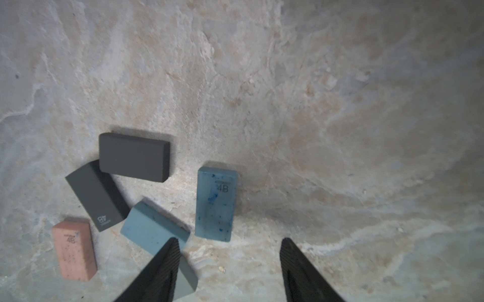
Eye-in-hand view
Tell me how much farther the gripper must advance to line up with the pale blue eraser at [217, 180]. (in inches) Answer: 0.9 inches ahead.
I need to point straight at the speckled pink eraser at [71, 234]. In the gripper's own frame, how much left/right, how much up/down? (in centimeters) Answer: Shift 12.1 centimeters left and 2.2 centimeters down.
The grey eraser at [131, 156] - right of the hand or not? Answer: No
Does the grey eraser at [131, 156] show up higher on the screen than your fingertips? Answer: Yes.
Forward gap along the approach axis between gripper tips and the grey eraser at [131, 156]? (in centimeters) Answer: Around 3.3 centimeters forward.
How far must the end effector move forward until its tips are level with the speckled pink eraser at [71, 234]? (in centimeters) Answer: Approx. 2.5 centimeters.
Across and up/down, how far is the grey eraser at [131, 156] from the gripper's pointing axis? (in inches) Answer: The gripper should go 2.5 inches left and 1.4 inches up.
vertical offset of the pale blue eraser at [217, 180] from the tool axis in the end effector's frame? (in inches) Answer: Shift 1.0 inches up.
